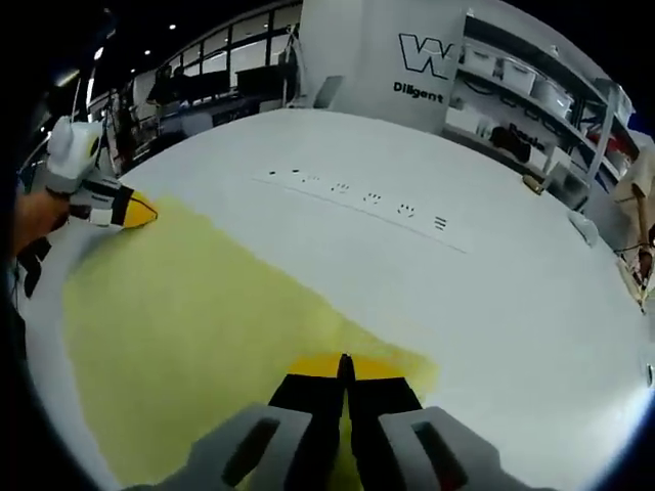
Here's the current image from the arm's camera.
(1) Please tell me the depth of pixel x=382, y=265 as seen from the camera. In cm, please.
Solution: About 17.5 cm
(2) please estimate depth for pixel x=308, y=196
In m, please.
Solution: About 0.238 m
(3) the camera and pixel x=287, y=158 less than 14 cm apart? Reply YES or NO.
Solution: NO
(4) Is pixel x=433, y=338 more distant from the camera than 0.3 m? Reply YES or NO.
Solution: NO
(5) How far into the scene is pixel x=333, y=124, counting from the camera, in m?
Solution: About 0.533 m
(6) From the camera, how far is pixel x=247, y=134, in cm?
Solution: About 43.7 cm
